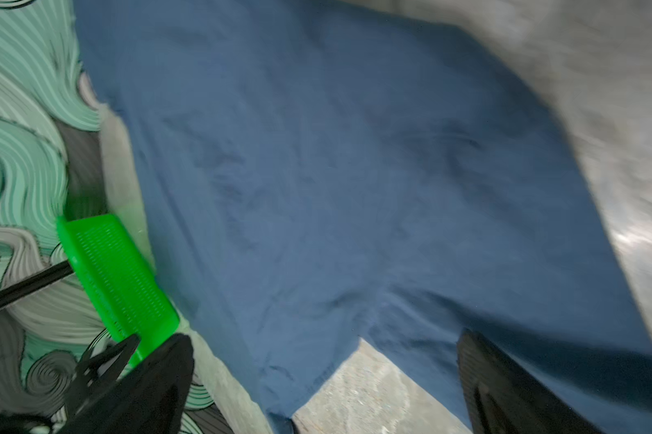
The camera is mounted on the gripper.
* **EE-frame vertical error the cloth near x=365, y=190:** up by 0.5 centimeters
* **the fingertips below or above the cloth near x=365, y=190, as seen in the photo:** below
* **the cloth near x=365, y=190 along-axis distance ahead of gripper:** 10.5 centimeters
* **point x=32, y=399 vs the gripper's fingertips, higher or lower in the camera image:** lower
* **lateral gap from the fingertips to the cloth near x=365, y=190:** right by 3.0 centimeters
